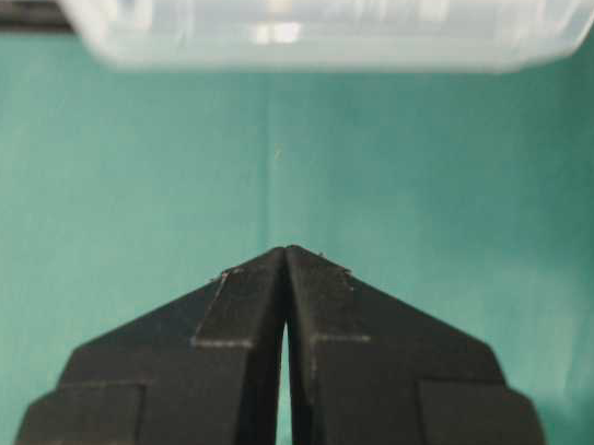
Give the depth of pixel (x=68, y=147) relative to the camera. 27.9 centimetres
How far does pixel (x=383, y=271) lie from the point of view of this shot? 32.9 centimetres
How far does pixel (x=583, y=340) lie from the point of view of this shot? 37.3 centimetres
